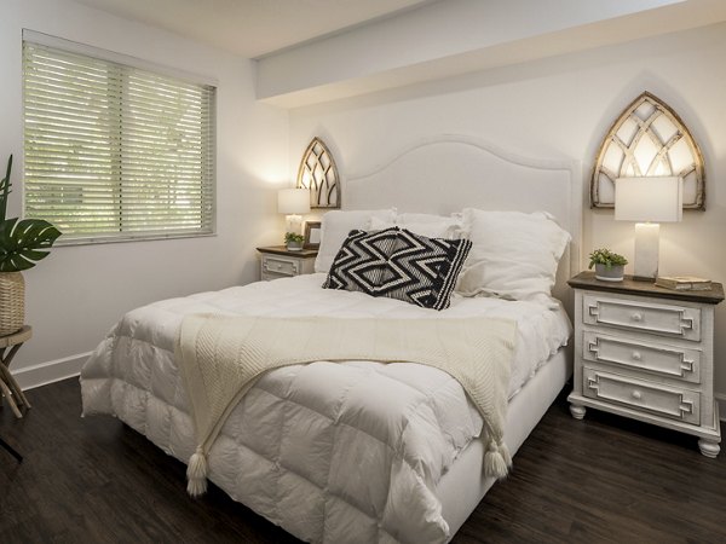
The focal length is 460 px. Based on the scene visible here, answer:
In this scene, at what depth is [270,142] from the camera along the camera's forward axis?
4395 mm

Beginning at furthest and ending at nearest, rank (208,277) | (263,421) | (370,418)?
(208,277), (263,421), (370,418)

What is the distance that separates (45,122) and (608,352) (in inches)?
144

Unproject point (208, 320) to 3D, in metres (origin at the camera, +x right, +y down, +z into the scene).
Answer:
(-0.68, 0.21, 2.02)

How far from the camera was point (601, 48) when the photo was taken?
2.79 meters

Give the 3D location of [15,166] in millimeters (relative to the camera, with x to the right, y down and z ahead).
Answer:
(-2120, -645, 2809)

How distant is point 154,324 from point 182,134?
86.1 inches

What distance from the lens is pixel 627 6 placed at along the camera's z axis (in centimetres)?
234

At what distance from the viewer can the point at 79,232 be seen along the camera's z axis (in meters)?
3.17

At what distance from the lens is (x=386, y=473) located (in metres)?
1.31

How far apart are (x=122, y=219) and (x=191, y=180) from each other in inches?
26.5

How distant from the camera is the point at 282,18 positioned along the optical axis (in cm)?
324

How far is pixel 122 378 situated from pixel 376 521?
1.52m

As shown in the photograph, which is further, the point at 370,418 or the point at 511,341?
the point at 511,341

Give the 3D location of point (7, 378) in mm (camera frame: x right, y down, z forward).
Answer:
(-1969, 594, 2555)

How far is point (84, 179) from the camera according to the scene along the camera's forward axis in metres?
3.16

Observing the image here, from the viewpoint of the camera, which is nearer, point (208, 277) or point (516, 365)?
point (516, 365)

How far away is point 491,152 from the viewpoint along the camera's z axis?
10.6 feet

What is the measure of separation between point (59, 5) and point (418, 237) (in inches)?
107

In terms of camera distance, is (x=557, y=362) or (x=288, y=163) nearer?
(x=557, y=362)

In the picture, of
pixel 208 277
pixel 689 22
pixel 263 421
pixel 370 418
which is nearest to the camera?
pixel 370 418

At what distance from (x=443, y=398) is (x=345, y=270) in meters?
1.45

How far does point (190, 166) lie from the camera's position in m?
3.82
